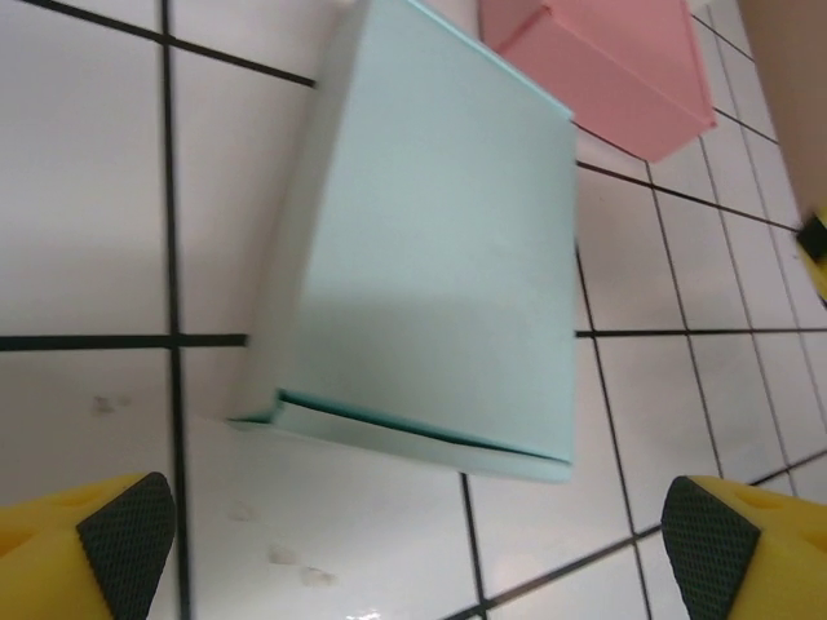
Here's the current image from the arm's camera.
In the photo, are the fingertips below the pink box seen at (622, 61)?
yes
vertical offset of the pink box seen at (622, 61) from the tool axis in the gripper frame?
72 millimeters up
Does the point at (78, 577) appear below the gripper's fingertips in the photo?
yes
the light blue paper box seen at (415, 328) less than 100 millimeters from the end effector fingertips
yes
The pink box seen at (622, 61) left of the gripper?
no
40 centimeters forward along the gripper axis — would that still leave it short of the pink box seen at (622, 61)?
no
